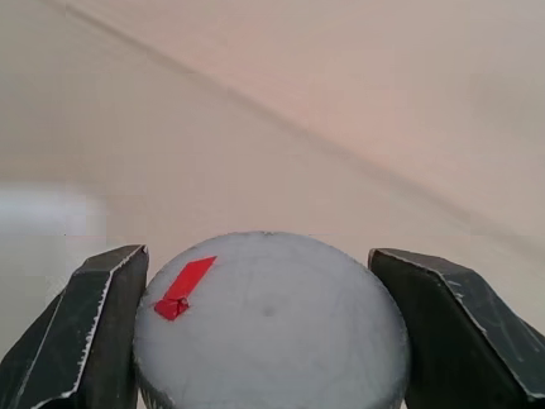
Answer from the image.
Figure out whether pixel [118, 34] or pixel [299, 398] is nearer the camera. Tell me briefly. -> pixel [299, 398]
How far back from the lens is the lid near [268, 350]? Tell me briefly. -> About 76 mm.
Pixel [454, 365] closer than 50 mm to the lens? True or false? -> false
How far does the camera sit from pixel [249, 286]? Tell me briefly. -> Roughly 88 mm.
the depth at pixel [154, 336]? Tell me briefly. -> Somewhere near 79 mm.
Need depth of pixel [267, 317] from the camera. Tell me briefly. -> Estimated at 82 mm.
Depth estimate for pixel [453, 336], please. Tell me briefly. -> 73 mm from the camera.
